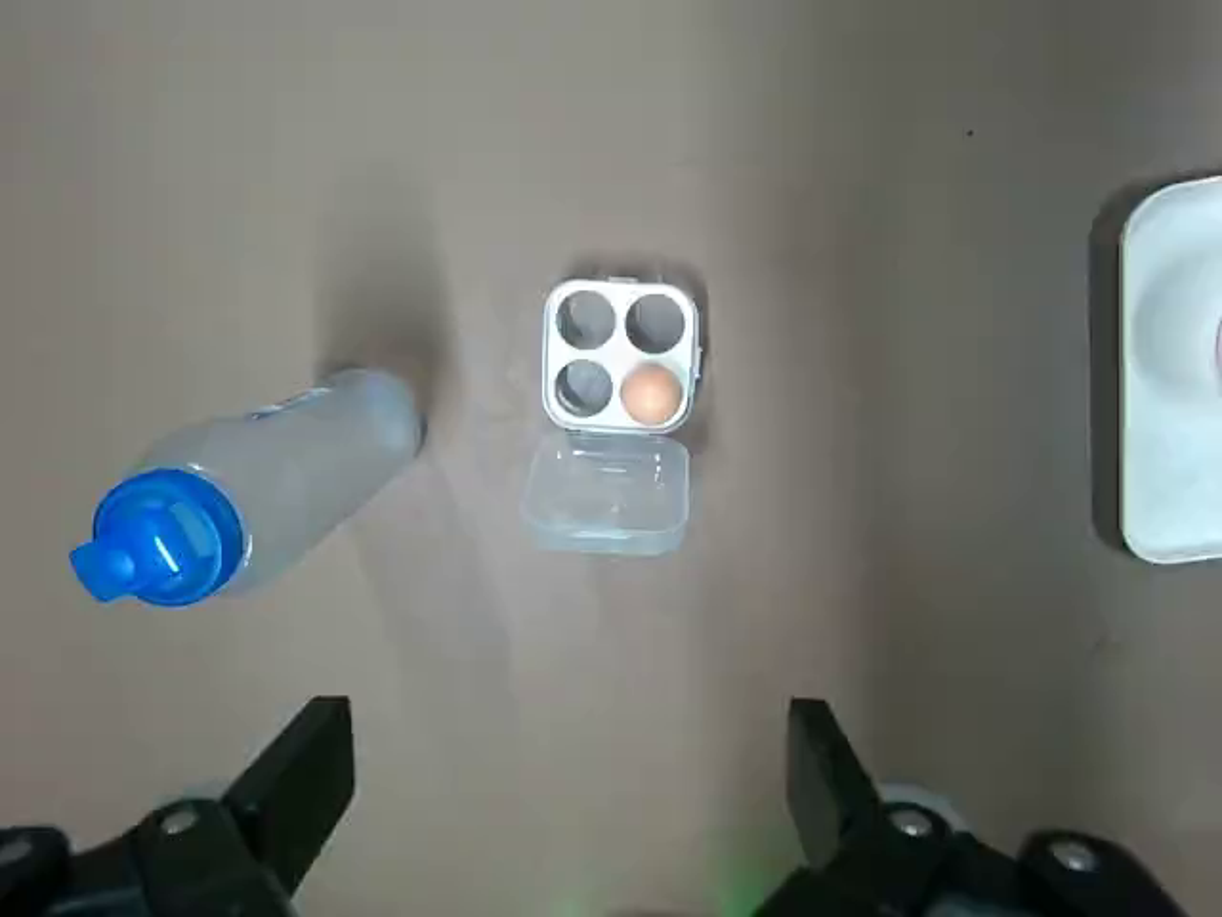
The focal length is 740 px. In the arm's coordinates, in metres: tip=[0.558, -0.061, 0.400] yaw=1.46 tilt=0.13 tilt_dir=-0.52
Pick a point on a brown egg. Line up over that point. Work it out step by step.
Brown egg: at (652, 392)
Going straight down, the gripper lands at: (637, 415)
Error right in the picture ≈ 0.010 m
Error up in the picture ≈ 0.016 m
Picture right, in the arm's axes = (cos(yaw), sin(yaw)) = (cos(1.46), sin(1.46)) = (0.111, 0.994)
Picture up, in the arm's axes = (-sin(yaw), cos(yaw)) = (-0.994, 0.111)
Move = error right × picture right + error up × picture up = 0.010 × (0.111, 0.994) + 0.016 × (-0.994, 0.111) = (-0.015, 0.012) m
Target = tip + move = (0.558, -0.061) + (-0.015, 0.012) = (0.543, -0.049) m
Distance to move = √((-0.015)² + 0.012²) = 0.019 m
Already lined up (within 0.02 m)? 0.019 < 0.02, so yes
